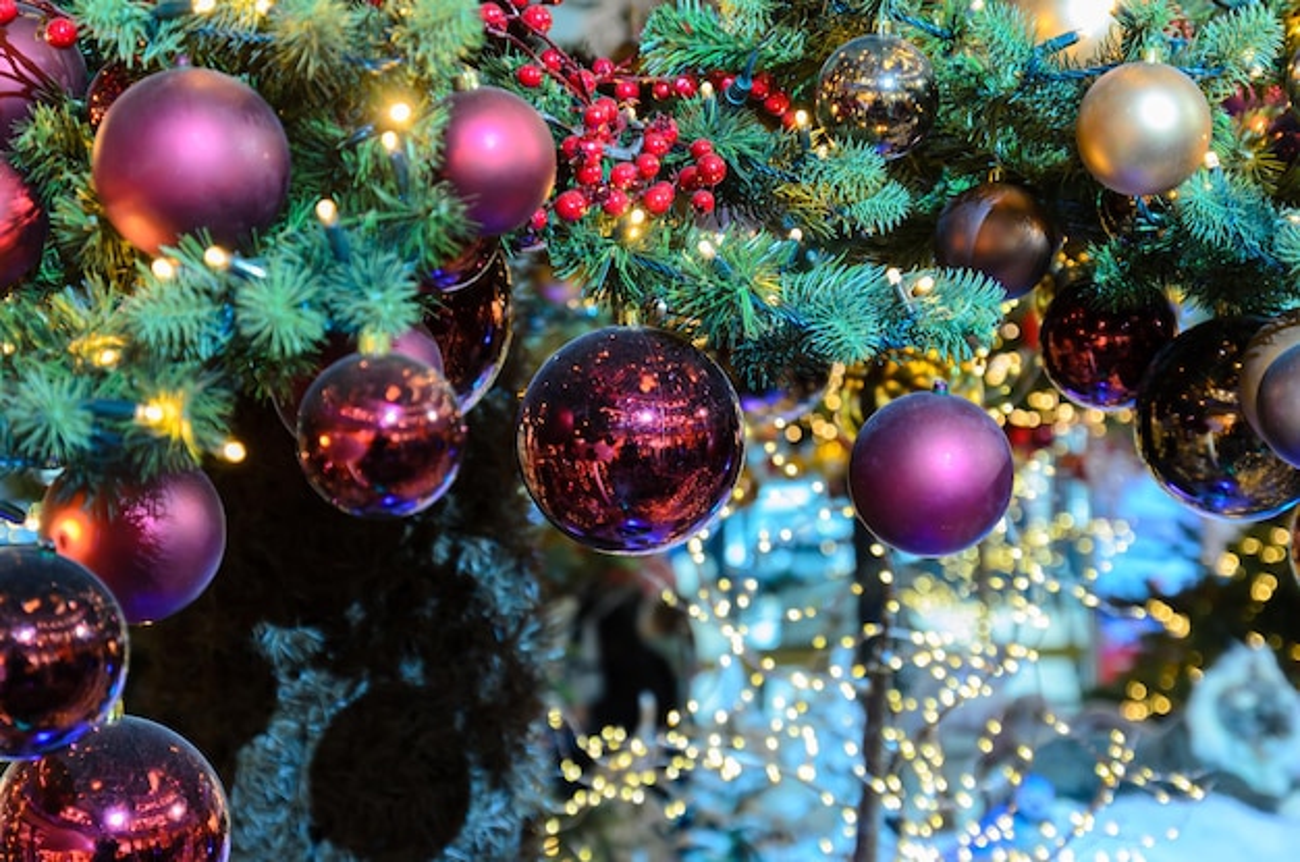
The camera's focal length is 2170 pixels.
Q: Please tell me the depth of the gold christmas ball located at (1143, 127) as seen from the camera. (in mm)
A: Around 981 mm
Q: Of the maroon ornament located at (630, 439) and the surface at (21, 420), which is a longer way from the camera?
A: The maroon ornament located at (630, 439)
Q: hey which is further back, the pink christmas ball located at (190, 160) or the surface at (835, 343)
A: The surface at (835, 343)
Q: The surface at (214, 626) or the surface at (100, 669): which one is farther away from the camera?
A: The surface at (214, 626)
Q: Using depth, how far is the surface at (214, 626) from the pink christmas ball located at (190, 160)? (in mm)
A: Around 513 mm
